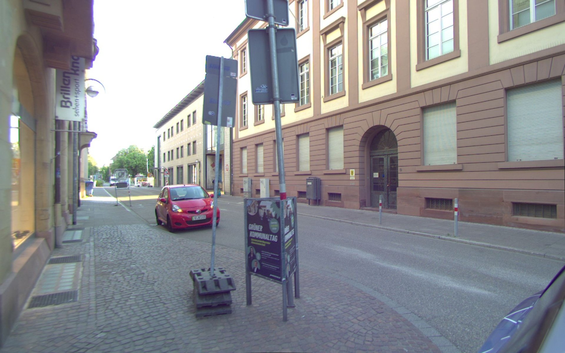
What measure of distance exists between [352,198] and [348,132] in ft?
10.2

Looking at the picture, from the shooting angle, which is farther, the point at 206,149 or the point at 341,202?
the point at 206,149

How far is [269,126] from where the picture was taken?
68.2 ft

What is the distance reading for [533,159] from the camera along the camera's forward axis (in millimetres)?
8293

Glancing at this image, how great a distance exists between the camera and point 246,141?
23.8 meters

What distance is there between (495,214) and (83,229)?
12628 mm

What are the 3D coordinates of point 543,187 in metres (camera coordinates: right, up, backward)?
(7.39, -0.38, -8.17)

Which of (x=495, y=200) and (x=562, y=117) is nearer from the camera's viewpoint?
(x=562, y=117)

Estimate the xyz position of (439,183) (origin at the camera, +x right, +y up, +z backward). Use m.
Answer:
(5.82, -0.36, -10.57)

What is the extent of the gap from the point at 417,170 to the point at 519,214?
3430mm

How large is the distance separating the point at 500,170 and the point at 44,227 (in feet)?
39.2

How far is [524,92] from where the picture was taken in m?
8.68

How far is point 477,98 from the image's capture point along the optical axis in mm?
9486

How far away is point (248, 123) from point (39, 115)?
1822cm

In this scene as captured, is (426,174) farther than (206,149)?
No

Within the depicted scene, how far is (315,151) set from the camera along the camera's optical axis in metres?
16.4

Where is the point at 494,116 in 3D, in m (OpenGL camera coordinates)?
(6.72, 1.69, -9.10)

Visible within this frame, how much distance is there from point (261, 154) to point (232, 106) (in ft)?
60.5

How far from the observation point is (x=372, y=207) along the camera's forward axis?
13069 millimetres

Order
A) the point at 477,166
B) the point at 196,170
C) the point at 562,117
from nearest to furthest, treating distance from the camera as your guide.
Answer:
the point at 562,117 → the point at 477,166 → the point at 196,170

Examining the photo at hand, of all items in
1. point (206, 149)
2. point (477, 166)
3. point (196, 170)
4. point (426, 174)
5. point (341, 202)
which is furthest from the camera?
point (196, 170)

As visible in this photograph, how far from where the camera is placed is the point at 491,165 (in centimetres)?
920

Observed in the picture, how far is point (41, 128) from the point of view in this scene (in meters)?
5.76
